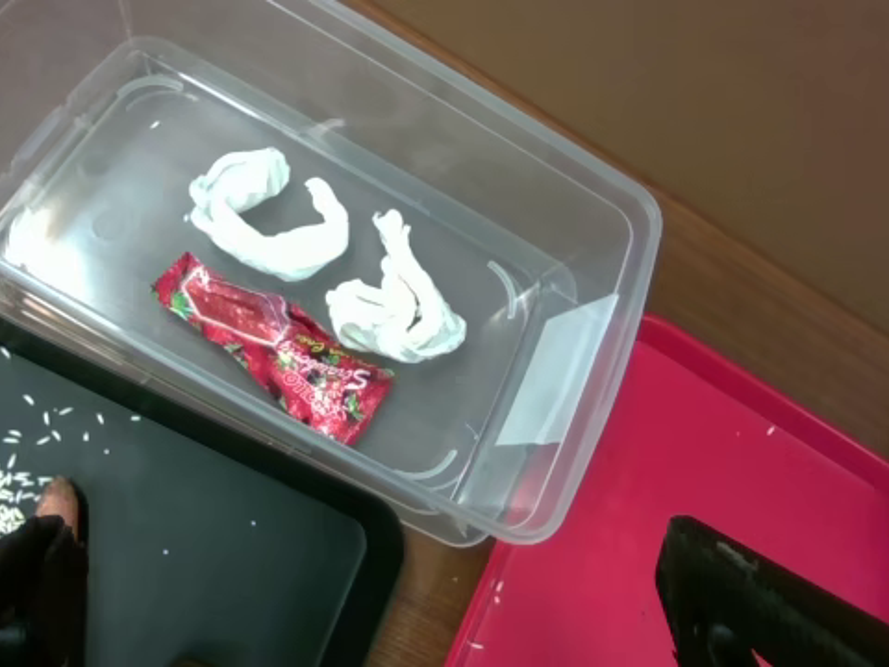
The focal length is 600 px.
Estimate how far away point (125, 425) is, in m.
0.308
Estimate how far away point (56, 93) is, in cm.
33.1
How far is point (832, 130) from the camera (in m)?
0.341
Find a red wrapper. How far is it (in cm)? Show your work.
Location: (323, 382)
Opposite edges: (167, 270), (372, 416)
Size in pixels = √((372 - 167)² + (416 - 270)²) = 252 px
True size ≈ 13.5 cm
Distance = focal length · true size / size in pixels = 600 · 13.5 / 252 = 32.1 cm
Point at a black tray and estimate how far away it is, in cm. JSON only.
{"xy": [249, 549], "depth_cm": 30.6}
